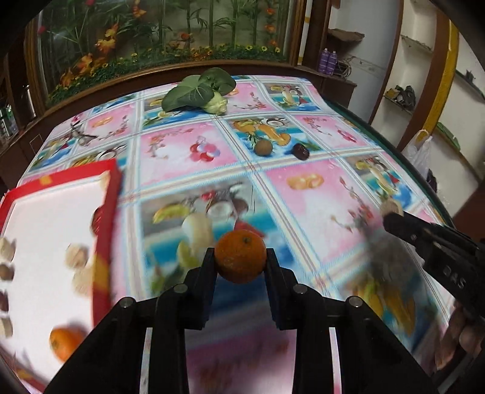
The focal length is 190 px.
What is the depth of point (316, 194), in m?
0.19
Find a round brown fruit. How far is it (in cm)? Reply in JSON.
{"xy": [262, 148], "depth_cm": 21.6}
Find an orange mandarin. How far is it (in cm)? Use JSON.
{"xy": [240, 259], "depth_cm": 9.6}
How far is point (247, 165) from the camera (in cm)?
21.3
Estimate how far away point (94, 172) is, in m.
0.17
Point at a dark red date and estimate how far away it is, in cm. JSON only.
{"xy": [301, 151], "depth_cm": 22.1}
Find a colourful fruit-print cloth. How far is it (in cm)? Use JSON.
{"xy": [303, 194], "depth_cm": 19.1}
